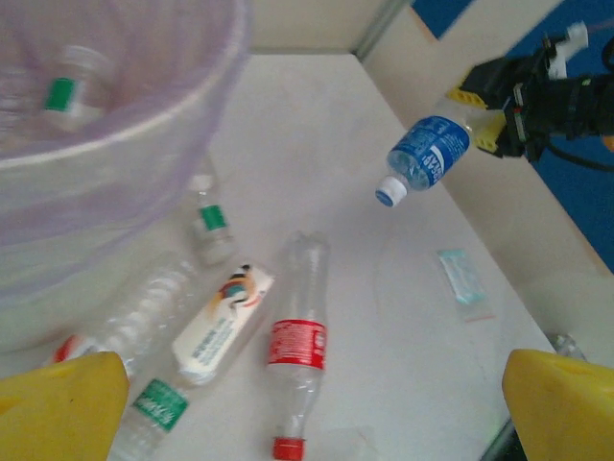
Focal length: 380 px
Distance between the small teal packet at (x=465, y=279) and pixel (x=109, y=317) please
Straight line: 54.0 centimetres.

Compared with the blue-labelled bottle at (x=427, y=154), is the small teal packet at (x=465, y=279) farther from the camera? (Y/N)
Y

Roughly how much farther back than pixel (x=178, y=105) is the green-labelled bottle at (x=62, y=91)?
Depth difference is 14.0 centimetres.

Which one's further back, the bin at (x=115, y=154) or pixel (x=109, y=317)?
Pixel (x=109, y=317) is farther.

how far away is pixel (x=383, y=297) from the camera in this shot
Estimated at 53.9 centimetres.

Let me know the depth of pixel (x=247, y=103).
Roughly 59.2 centimetres from the viewpoint.

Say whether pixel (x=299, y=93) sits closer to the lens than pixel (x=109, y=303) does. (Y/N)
N

